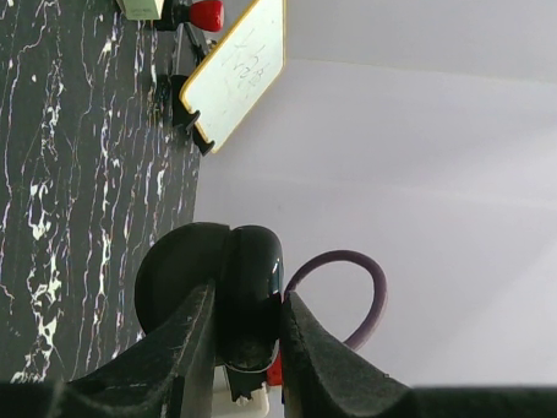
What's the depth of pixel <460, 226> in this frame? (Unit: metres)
0.890m
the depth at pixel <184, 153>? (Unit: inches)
29.8in
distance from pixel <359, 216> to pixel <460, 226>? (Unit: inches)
7.2in
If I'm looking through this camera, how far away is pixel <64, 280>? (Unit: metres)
0.376m
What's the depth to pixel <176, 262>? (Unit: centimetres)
16.0cm
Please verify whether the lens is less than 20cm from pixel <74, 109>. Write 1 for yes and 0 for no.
0
